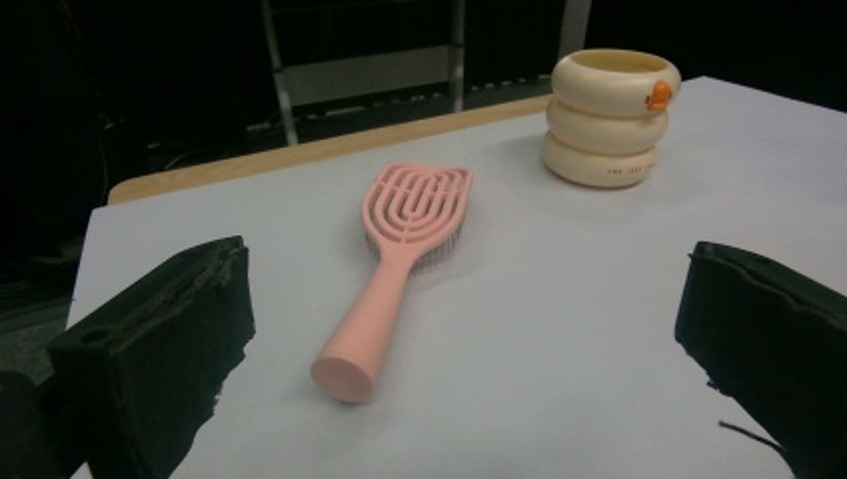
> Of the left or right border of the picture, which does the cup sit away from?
left
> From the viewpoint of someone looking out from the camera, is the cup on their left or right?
right
